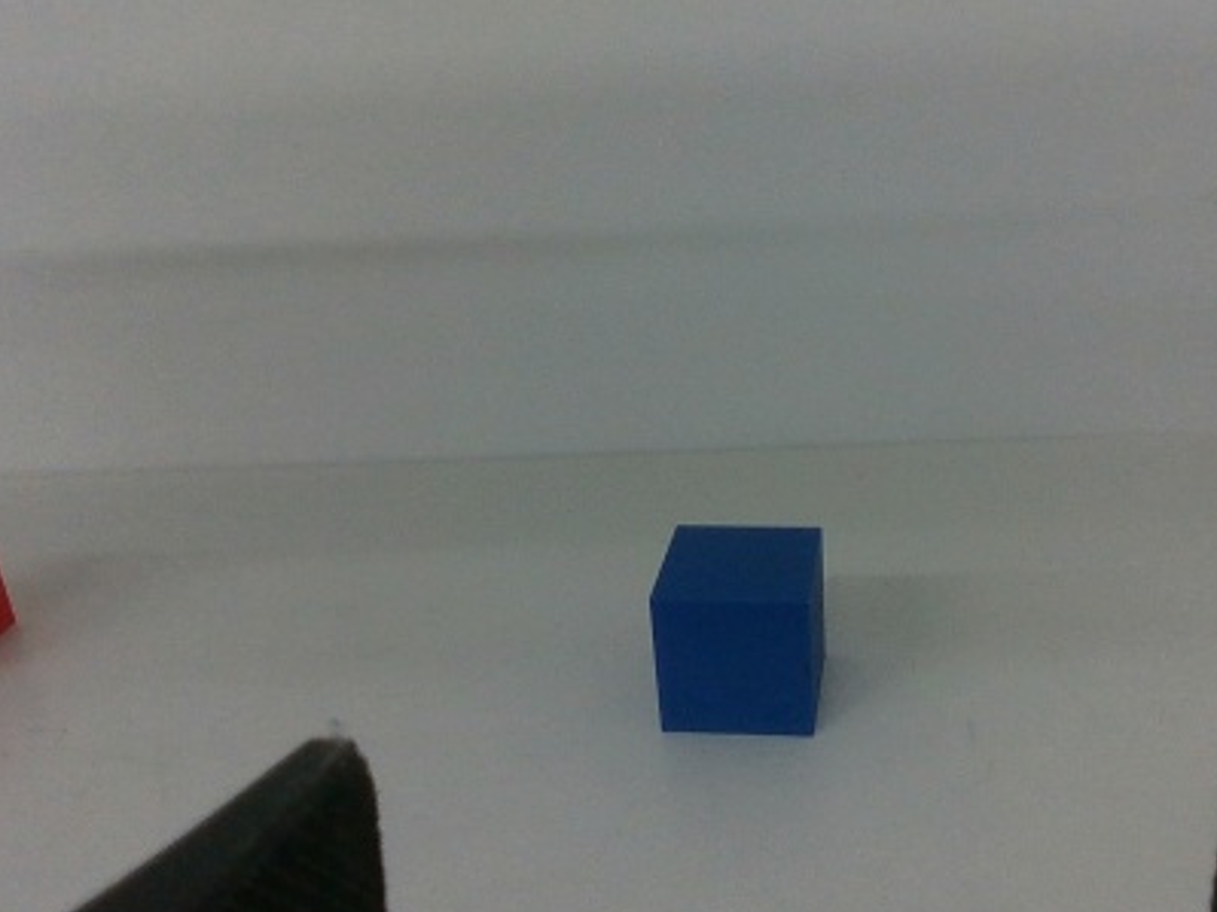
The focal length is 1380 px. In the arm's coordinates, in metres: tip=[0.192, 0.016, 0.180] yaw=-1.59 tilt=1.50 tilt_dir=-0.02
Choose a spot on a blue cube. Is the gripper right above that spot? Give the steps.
Blue cube: pixel (736, 596)
Spot straight below the gripper: below the image
Error right in the image ≈ -0.007 m
Error up in the image ≈ 0.275 m
Image right, in the arm's axes = (cos(yaw), sin(yaw)) = (cos(-1.59), sin(-1.59)) = (-0.019, -1.000)
Image up, in the arm's axes = (-sin(yaw), cos(yaw)) = (1.000, -0.019)
Move = error right × image right + error up × image up = -0.007 × (-0.019, -1.000) + 0.275 × (1.000, -0.019) = (0.275, 0.002) m
New position = tip + move = (0.192, 0.016) + (0.275, 0.002) = (0.467, 0.018) m
Length of the move = √(0.275² + 0.002²) = 0.275 m
Lined up (within 0.02 m)? 0.275 ≥ 0.02, so no
